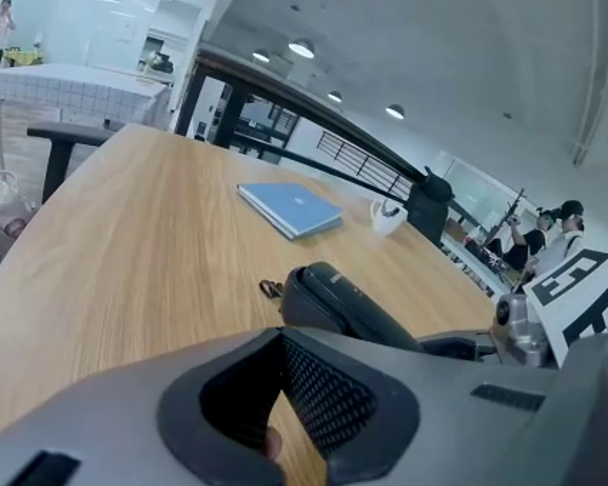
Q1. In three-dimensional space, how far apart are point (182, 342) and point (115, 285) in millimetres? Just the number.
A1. 75

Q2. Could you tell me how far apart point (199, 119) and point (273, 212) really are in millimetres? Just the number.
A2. 6428

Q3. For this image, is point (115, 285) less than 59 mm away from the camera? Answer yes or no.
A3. no

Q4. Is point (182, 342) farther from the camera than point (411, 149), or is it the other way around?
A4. point (411, 149)

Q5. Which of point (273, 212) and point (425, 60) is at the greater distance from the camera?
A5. point (425, 60)

